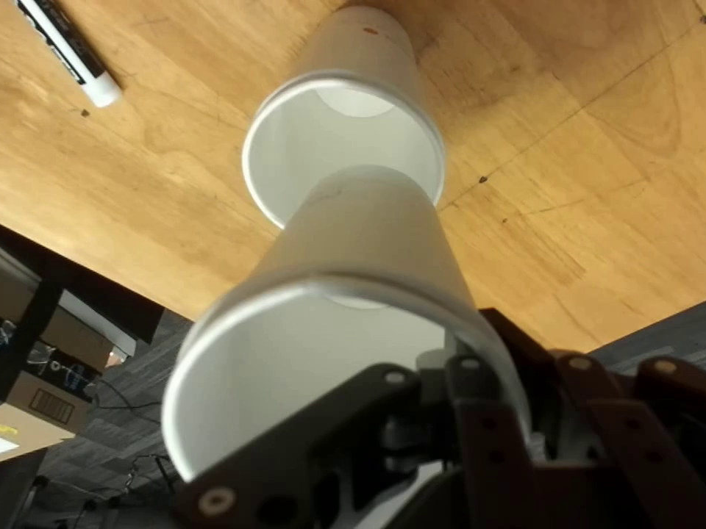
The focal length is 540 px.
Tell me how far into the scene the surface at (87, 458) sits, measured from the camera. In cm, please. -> 293.1 centimeters.
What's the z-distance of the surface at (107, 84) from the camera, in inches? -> 13.2 inches.
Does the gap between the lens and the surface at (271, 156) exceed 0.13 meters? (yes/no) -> Yes.
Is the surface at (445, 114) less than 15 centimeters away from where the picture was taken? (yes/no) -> No.
